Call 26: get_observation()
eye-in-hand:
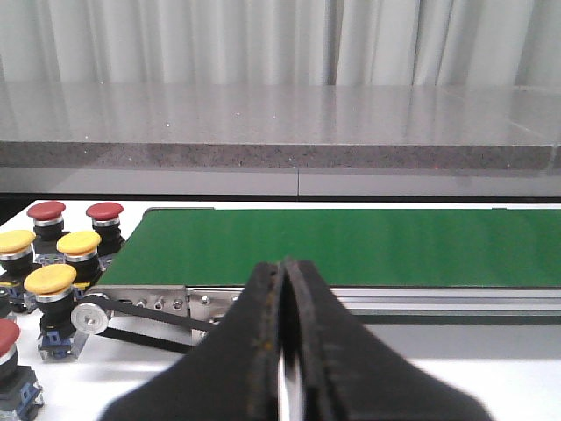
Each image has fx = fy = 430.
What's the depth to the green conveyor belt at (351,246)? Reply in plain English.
Close to 40.6 cm.
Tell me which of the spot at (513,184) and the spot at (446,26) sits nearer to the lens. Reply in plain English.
The spot at (513,184) is nearer the lens.
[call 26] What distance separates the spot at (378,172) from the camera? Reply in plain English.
Maybe 66.8 cm.
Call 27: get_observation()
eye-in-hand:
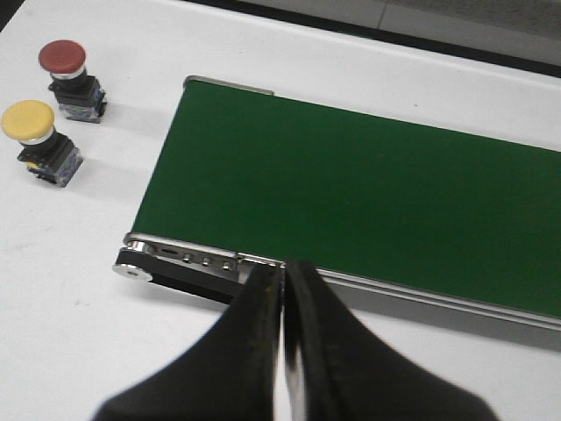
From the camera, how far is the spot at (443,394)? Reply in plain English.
Maybe 6.0 cm.
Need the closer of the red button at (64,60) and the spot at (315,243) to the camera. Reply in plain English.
It's the spot at (315,243).
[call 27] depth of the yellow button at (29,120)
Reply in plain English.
About 33.3 cm.
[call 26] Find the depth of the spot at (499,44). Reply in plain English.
It's roughly 99.8 cm from the lens.
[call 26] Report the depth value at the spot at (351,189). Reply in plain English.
I'd say 68.2 cm.
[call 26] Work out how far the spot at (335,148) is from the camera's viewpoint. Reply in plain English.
It's about 64.7 cm away.
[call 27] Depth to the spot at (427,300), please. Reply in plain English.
Approximately 31.0 cm.
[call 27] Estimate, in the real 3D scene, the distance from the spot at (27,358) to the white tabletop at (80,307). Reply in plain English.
About 4.8 cm, straight-line.
